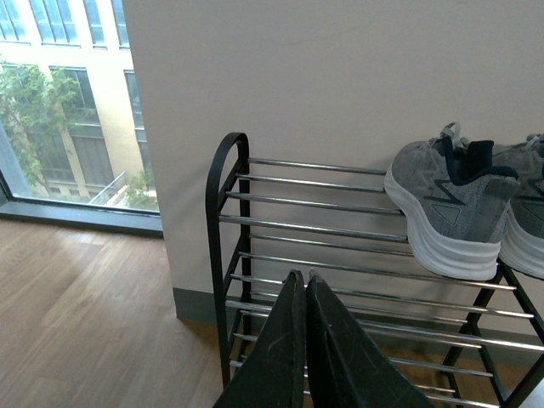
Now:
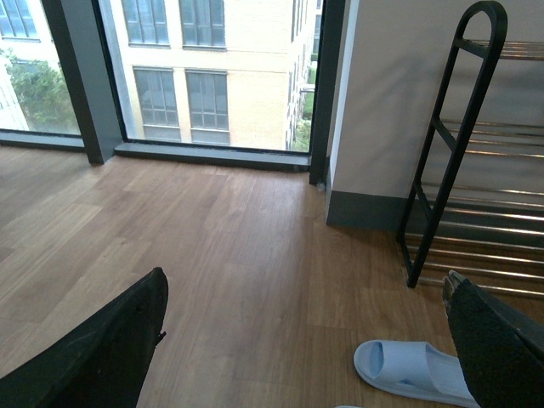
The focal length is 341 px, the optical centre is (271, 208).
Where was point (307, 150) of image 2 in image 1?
hidden
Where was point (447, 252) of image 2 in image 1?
hidden
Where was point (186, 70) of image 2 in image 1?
hidden
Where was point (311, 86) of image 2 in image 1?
hidden
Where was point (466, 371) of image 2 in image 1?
on the gripper
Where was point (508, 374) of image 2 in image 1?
on the gripper
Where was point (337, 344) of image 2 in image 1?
hidden
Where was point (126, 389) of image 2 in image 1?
on the gripper
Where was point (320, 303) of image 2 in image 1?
hidden
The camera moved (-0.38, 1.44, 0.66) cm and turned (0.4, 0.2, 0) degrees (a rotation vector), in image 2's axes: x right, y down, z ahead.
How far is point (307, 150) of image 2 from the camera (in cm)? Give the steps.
Same point in image 1: hidden, so can't triangulate
Estimated depth ≈ 144.9 cm
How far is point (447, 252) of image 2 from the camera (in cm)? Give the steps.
Same point in image 1: hidden, so can't triangulate
Estimated depth ≈ 89.6 cm
